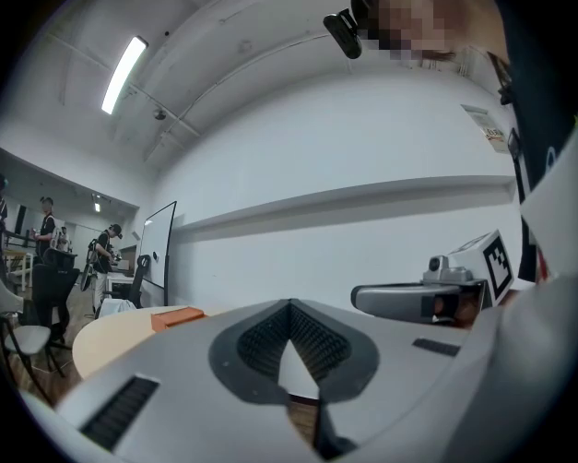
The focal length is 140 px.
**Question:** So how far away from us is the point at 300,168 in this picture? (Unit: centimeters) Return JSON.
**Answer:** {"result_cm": 87.4}

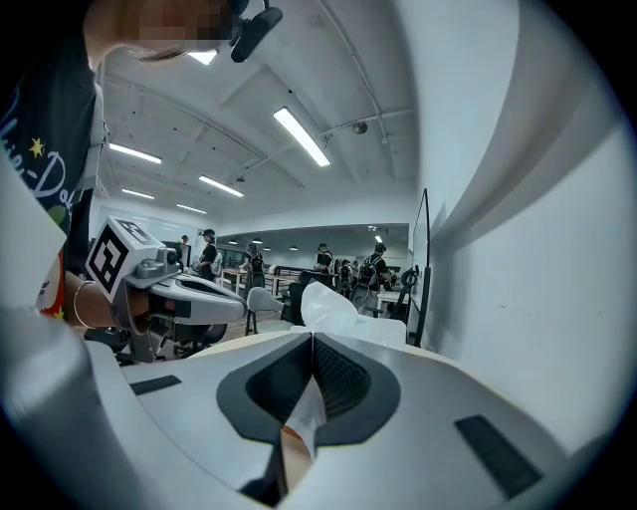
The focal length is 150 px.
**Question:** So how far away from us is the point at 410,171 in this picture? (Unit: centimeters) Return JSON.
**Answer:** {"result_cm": 250.5}

